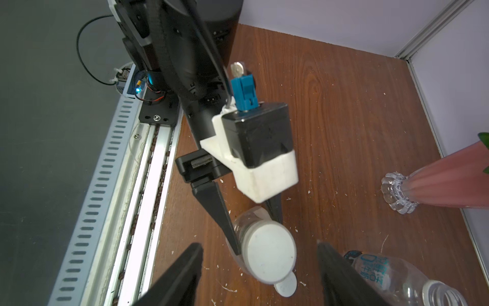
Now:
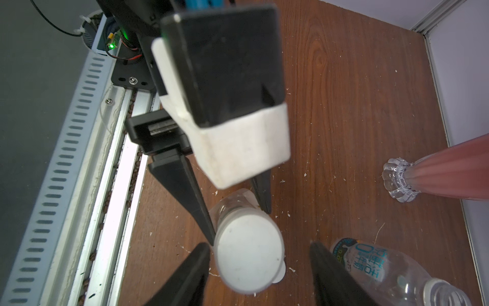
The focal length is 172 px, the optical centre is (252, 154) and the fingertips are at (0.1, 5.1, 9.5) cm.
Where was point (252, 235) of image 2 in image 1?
[272, 239]
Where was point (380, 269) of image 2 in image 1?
[384, 276]
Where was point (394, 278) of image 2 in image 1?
[399, 285]
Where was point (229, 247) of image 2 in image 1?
[255, 248]
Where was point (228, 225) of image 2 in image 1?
[254, 232]
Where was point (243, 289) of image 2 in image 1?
[267, 280]
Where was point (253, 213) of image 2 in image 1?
[271, 223]
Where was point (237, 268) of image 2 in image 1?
[262, 264]
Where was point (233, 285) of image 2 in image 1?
[260, 277]
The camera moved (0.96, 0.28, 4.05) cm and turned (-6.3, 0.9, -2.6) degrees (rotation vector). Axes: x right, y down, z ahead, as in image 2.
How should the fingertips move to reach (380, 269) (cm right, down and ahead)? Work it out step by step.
Match in image 1: (384, 276)
Lens distortion: small, but non-square pixels can throw off triangulation
Depth by eye ≈ 22.0 cm
Right of the camera ≈ 16.4 cm
Down from the camera ≈ 13.8 cm
Offset = (right, down, depth) − fingertips = (16.4, 13.8, 22.0) − (0.1, 5.1, 9.5) = (16.3, 8.7, 12.5) cm
Would the fingertips close on that exact spot? no
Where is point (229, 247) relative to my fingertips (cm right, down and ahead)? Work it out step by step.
Match in image 1: (255, 248)
Lens distortion: small, but non-square pixels can throw off triangulation
Depth by eye ≈ 9.9 cm
Right of the camera ≈ -1.4 cm
Down from the camera ≈ 5.0 cm
Offset = (right, down, depth) − fingertips = (-1.4, 5.0, 9.9) − (0.1, 5.1, 9.5) = (-1.5, -0.1, 0.4) cm
Would the fingertips close on that exact spot? yes
